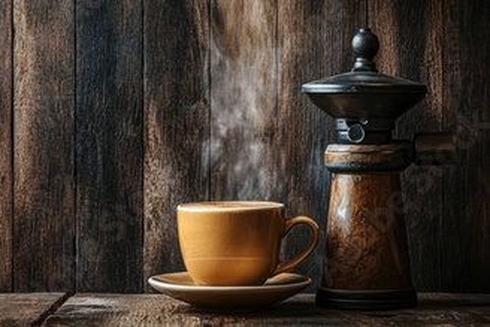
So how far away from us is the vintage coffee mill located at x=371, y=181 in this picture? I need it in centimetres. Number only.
161.7
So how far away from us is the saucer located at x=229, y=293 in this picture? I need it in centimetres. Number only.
156.4
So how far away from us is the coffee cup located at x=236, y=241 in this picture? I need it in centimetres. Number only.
158.7
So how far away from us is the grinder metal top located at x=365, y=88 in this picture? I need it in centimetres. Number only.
158.3
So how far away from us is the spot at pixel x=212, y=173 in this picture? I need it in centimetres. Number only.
176.8
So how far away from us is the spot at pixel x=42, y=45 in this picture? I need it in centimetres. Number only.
177.8
